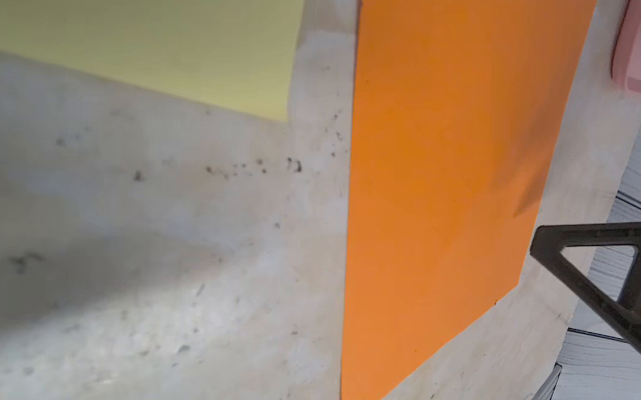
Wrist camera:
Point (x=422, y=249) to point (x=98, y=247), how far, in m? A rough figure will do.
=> 0.13 m
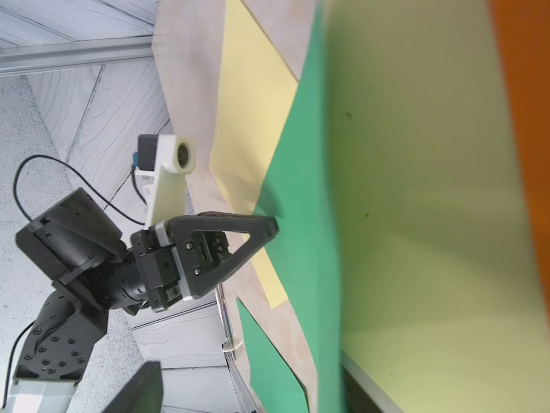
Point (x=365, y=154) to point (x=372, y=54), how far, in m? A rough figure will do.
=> 0.04 m
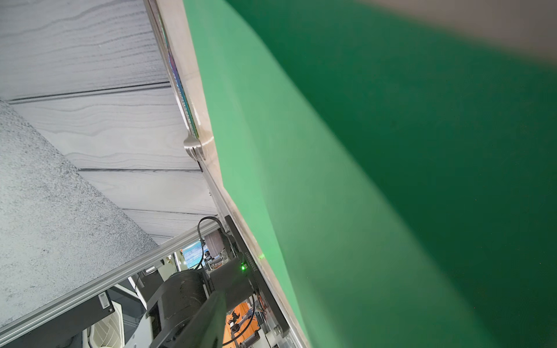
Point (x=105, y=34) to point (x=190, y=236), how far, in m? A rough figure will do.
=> 0.50 m
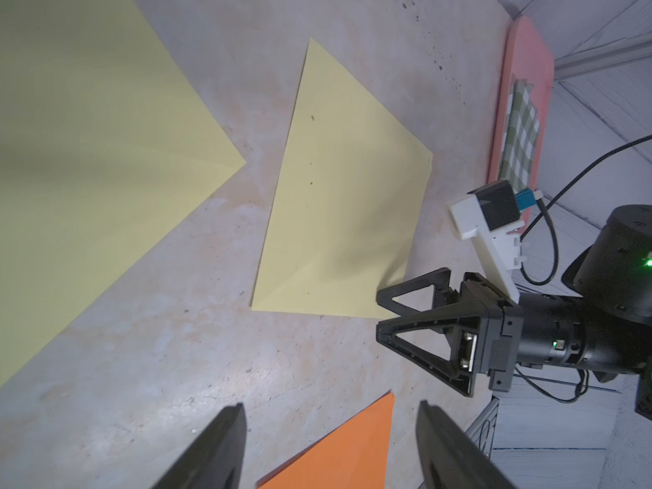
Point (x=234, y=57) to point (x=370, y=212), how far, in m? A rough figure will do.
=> 0.16 m
